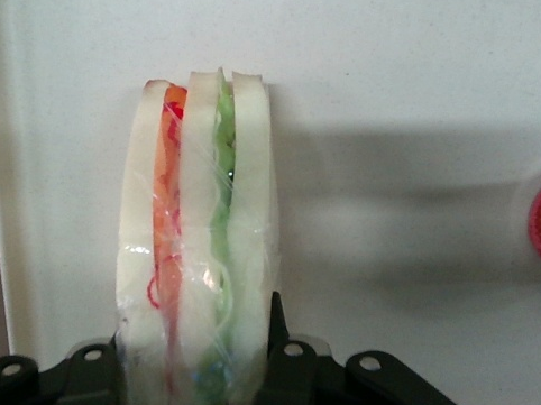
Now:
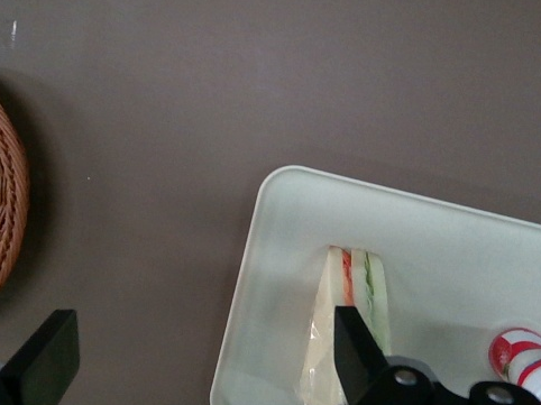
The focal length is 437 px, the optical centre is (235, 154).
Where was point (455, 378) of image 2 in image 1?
[466, 297]
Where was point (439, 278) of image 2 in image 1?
[394, 99]
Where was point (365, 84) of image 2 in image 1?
out of view
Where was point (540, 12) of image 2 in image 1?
out of view
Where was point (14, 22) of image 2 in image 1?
out of view
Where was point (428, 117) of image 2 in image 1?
out of view
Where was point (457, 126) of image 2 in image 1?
out of view
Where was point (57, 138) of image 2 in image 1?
out of view
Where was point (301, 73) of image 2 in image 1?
out of view
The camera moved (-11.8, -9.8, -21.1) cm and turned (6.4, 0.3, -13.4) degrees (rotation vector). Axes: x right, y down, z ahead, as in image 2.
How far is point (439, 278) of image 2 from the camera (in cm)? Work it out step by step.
Match in image 1: (394, 99)
Lens distortion: small
With the camera's turn undone = (394, 99) rotated by (-6.4, -0.3, 13.4) degrees = (394, 186)
Parallax in y = 186 - 278 = -92 px
Pixels from centre = 186 - 154 = 32 px
Depth = (focal length * move down - pixels from centre * move ahead) / parallax = (437 * (-9.8) - 32 * (-21.1)) / (-92) = (-4282.6 - (-675.2)) / (-92) = -3607.4 / (-92) = 39.2 cm
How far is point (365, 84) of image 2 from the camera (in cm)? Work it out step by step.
Match in image 1: out of view, so can't triangulate
Depth by eye ≈ 39.3 cm
